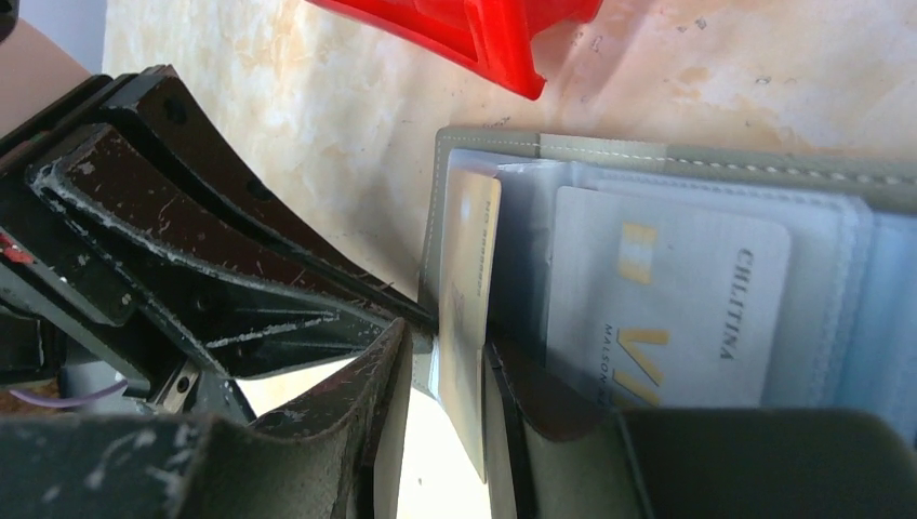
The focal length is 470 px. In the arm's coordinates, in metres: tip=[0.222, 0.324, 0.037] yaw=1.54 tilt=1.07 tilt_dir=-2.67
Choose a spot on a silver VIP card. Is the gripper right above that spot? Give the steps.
Silver VIP card: pixel (669, 269)
Where the gripper would land: (450, 326)
Offset right in the picture ≈ 0.067 m
Offset up in the picture ≈ 0.019 m
Picture right, in the arm's axes = (cos(yaw), sin(yaw)) = (cos(1.54), sin(1.54)) = (0.031, 1.000)
Picture up, in the arm's axes = (-sin(yaw), cos(yaw)) = (-1.000, 0.031)
Move = offset right × picture right + offset up × picture up = 0.067 × (0.031, 1.000) + 0.019 × (-1.000, 0.031) = (-0.017, 0.068) m
Goal = tip + move = (0.222, 0.324) + (-0.017, 0.068) = (0.205, 0.392) m
Distance to move = √((-0.017)² + 0.068²) = 0.070 m
Lined up (within 0.02 m)? 0.070 ≥ 0.02, so no
